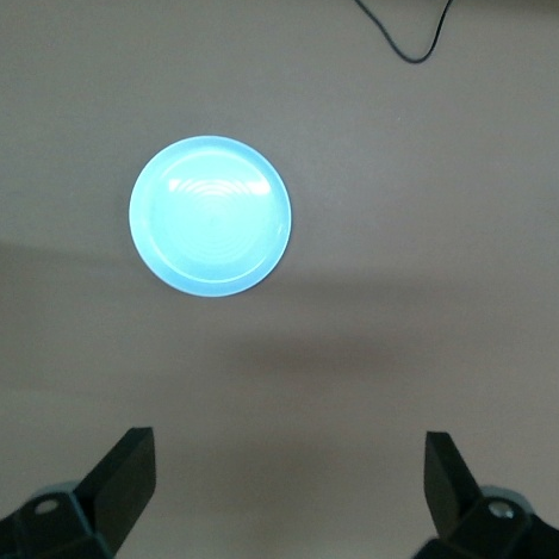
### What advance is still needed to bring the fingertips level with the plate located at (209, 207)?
15.6 in

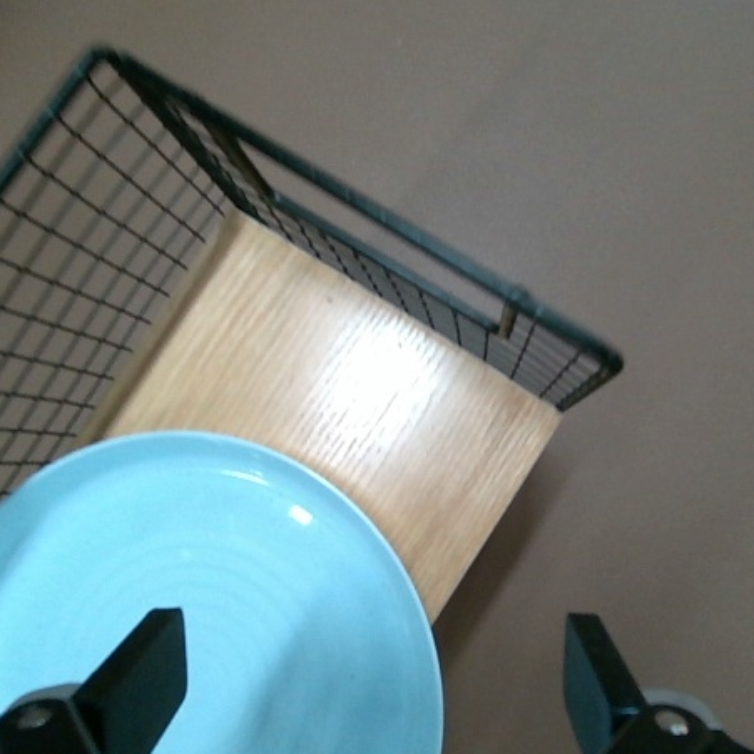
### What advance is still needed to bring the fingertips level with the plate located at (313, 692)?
2.4 in

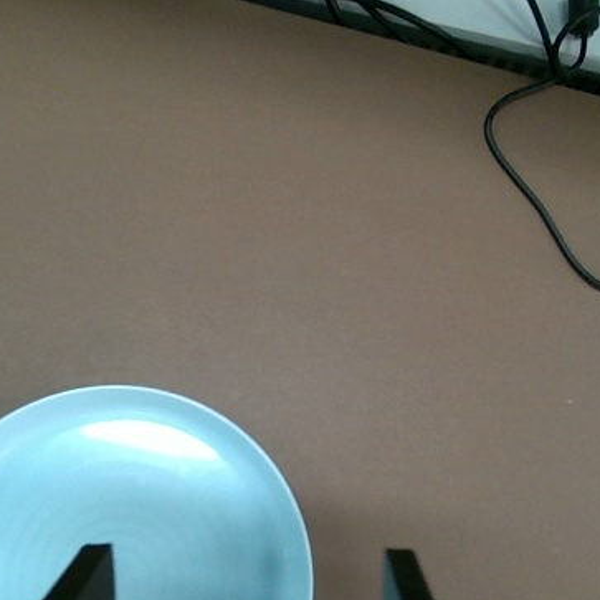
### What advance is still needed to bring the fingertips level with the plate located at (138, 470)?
5.7 in

